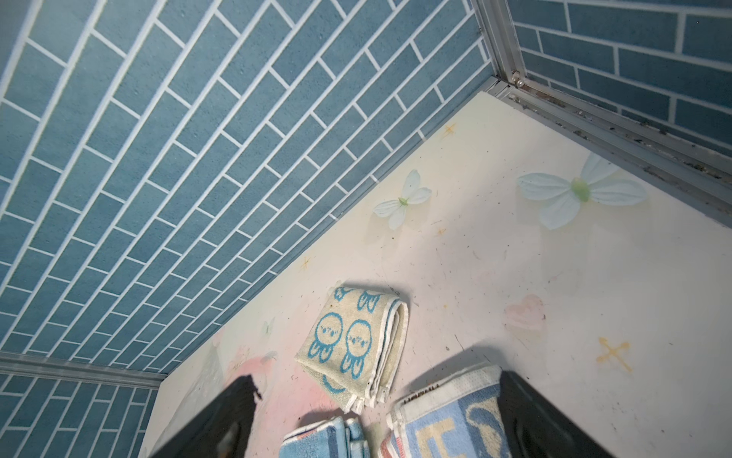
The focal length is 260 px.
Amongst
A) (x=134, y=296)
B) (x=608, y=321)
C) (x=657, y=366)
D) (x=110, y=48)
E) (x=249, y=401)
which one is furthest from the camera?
(x=134, y=296)

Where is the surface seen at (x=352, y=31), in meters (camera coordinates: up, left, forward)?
(0.282, 0.024, 0.377)

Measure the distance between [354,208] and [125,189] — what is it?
405 mm

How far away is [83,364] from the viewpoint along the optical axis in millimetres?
700

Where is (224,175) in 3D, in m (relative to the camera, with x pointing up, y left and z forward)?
(0.105, 0.265, 0.469)

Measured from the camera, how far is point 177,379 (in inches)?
28.34

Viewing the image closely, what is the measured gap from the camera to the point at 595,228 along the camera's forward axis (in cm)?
25.4

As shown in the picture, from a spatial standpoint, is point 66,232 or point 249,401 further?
point 66,232

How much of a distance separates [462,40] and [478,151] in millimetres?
181

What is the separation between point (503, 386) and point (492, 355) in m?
0.199

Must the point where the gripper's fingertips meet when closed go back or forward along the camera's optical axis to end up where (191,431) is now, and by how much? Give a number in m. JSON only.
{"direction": "back", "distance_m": 0.027}

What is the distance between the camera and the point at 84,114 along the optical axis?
1.201ft

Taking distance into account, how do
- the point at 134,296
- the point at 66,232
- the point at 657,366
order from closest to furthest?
1. the point at 657,366
2. the point at 66,232
3. the point at 134,296

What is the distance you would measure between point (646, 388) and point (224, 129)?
564mm

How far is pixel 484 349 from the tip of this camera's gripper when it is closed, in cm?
21.7

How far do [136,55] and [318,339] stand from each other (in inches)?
17.10

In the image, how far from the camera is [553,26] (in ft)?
1.112

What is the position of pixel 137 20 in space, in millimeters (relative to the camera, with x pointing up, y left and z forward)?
(250, 287, 318)

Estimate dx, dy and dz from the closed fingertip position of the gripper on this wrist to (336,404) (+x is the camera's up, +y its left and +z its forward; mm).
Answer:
(-165, 47, 260)

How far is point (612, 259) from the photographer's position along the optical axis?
0.771ft

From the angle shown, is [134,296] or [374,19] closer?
[374,19]

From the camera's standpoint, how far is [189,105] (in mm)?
387

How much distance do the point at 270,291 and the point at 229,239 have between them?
0.145m

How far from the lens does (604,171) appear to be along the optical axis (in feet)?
0.891

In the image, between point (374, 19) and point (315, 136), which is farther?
point (315, 136)

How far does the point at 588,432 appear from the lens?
0.197m

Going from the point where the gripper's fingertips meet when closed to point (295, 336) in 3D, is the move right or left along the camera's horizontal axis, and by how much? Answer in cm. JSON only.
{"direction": "left", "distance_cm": 13.8}
